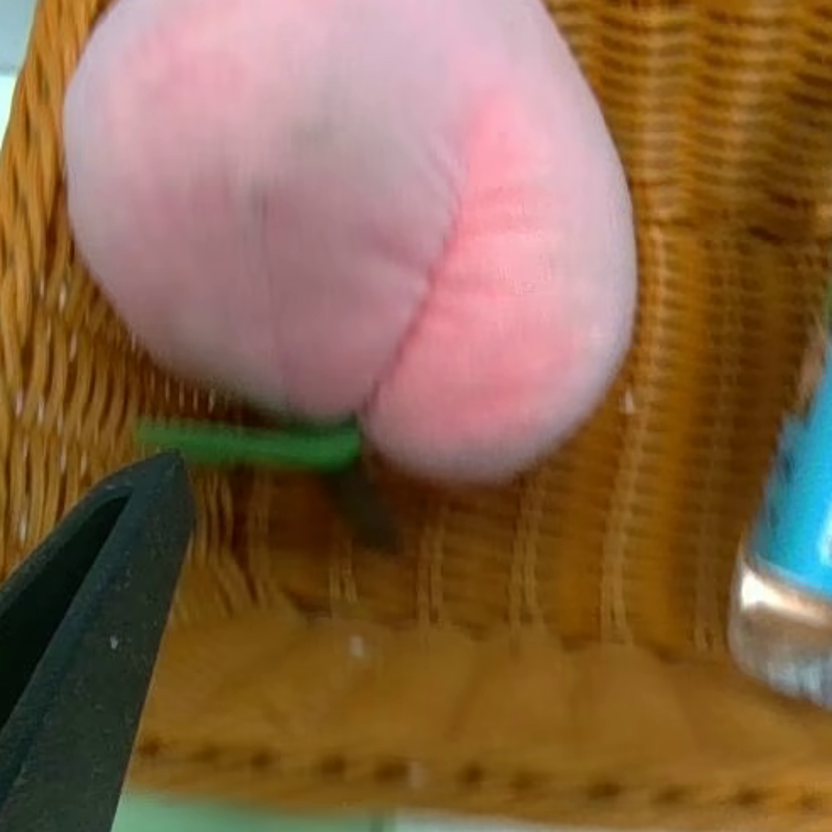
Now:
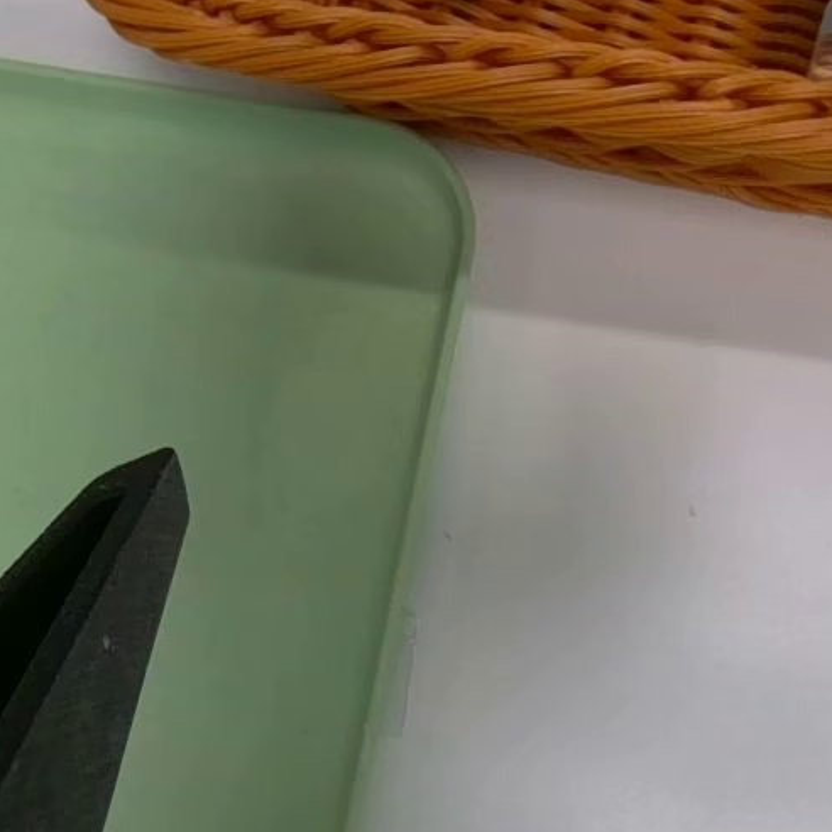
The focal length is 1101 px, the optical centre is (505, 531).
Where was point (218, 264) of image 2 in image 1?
[134, 813]
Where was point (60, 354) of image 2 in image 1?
out of view
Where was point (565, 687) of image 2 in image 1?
out of view
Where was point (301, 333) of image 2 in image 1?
out of view
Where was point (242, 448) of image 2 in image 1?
out of view
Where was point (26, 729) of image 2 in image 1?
on the gripper
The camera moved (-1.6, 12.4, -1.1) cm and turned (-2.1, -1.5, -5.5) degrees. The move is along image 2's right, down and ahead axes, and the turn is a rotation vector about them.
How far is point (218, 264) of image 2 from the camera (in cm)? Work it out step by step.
Match in image 1: (134, 813)
Lens distortion: small
Corrected for the turn = (134, 813) rotated by (2.1, 1.5, 5.5) degrees = (146, 733)
Disparity in y = 733 - 264 = 469 px
Pixels from centre = 733 - 531 = 202 px
Depth = (focal length * move down - pixels from centre * move ahead) / disparity = (1101 * 12.4 - 202 * (-1.1)) / 469 = (13652.4 - (-222.2)) / 469 = 13874.6 / 469 = 29.6 cm
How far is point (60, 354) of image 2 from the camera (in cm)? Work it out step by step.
Match in image 1: out of view, so can't triangulate
Depth: about 29.0 cm
